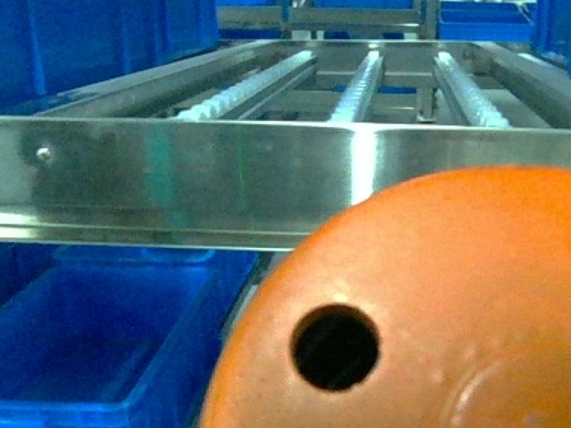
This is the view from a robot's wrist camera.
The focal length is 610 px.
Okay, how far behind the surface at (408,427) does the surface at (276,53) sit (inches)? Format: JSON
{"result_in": 48.5}
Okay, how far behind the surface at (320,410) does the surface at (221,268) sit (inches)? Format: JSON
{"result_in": 45.9}
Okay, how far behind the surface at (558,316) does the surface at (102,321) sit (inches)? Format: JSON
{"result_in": 45.9}
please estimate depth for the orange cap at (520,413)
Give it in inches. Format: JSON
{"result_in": 2.4}
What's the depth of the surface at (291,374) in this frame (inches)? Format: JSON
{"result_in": 2.7}
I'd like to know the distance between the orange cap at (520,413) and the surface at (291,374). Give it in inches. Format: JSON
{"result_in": 1.0}
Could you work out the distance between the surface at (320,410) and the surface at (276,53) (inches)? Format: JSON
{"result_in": 50.3}
